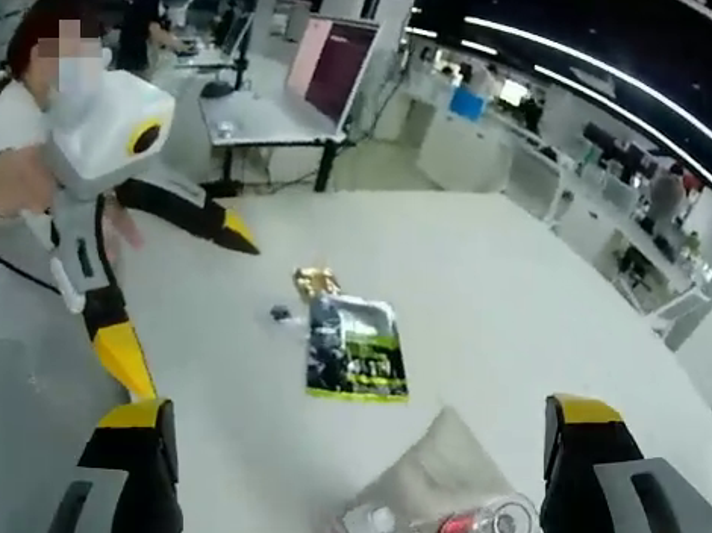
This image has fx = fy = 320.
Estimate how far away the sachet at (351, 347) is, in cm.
40.9
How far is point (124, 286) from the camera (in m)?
0.344
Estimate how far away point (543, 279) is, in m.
0.682
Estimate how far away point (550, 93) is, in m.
3.906
